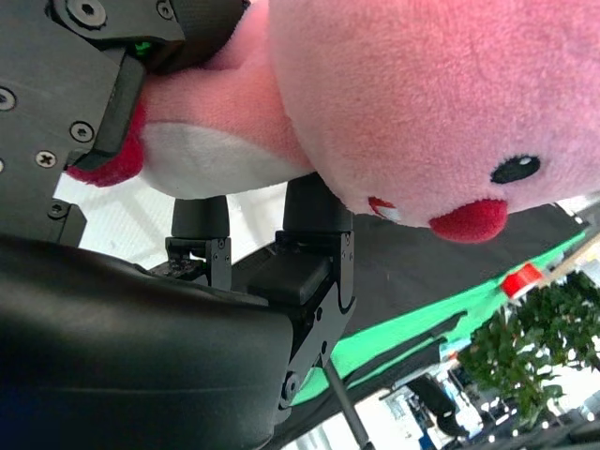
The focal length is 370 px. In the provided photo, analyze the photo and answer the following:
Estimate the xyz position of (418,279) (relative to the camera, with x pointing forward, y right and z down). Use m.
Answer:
(0.774, 0.243, 0.109)

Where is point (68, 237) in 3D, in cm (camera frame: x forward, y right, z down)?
(6.8, -4.3, 0.2)

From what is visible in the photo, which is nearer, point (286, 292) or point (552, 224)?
point (286, 292)

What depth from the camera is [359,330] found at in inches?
28.23

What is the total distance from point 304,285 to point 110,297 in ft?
0.203

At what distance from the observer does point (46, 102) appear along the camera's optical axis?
0.060 meters

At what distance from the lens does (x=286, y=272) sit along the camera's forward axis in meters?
0.117

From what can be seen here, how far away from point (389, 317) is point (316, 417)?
613 millimetres

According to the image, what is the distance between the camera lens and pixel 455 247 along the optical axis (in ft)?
2.678

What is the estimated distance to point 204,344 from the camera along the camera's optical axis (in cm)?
6.7

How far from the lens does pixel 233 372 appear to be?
0.072m

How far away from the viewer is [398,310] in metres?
0.742

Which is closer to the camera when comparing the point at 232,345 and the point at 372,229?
the point at 232,345

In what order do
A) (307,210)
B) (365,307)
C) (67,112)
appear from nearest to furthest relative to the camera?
1. (67,112)
2. (307,210)
3. (365,307)

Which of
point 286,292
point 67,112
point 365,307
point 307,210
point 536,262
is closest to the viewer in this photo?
point 67,112

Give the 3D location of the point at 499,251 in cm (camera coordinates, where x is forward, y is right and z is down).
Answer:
(82.2, 44.0, 5.4)

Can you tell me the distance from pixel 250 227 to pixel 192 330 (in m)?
0.367

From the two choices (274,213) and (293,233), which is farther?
(274,213)

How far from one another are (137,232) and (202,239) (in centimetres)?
24.2

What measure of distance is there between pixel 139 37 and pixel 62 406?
6.5cm

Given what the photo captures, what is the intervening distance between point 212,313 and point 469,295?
84.8 centimetres

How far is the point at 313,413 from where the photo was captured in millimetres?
1126

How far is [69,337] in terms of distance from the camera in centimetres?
5.3
